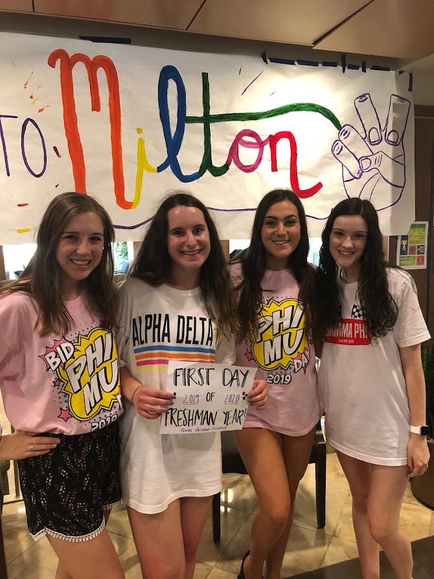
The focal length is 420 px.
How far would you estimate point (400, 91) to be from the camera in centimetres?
199

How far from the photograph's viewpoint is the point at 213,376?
1.19 m

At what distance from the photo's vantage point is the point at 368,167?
77.7 inches

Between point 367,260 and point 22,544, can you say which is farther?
point 22,544

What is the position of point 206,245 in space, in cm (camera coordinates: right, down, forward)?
(-3, -13, 125)

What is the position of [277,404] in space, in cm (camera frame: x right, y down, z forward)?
(20, 39, 142)

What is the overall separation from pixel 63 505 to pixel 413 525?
1.75 meters

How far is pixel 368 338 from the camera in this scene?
1.39 metres

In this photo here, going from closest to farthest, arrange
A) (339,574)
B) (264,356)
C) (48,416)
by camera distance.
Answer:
1. (48,416)
2. (264,356)
3. (339,574)

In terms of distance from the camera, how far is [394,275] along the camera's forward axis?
1.42 meters

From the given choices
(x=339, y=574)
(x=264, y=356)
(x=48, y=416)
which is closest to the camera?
(x=48, y=416)

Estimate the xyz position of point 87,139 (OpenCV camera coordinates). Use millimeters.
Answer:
(-495, -570, 1602)

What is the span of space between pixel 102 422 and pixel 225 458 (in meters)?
0.82

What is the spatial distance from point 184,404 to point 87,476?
1.04ft

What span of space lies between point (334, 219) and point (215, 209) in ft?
1.75

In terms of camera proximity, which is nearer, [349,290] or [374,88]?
[349,290]

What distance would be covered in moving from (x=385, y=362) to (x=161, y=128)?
121 cm

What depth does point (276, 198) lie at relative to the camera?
4.76 ft

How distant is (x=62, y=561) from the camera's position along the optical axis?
112 cm

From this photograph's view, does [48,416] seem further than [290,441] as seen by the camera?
No

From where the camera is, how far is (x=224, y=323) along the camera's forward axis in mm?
1280

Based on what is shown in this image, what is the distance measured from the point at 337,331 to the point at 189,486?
691 millimetres

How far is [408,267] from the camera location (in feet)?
7.81
